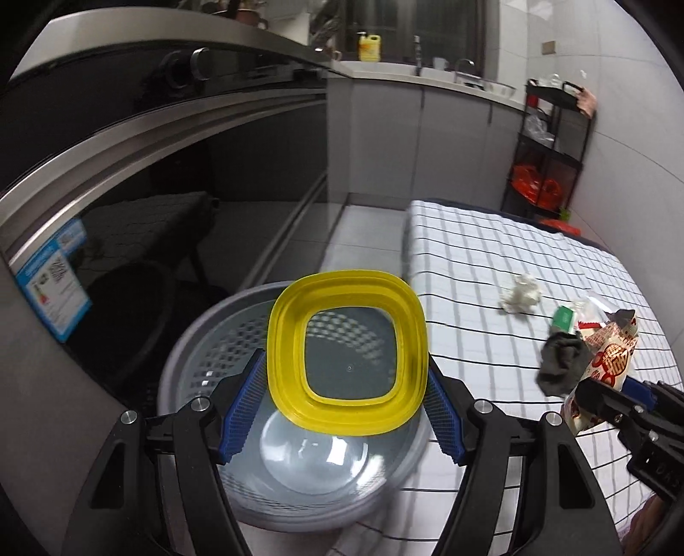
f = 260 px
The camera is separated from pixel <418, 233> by 449 mm.
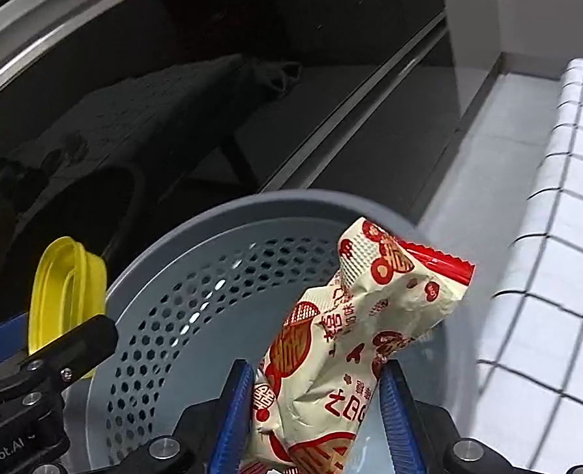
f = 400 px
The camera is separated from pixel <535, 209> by 234 mm.
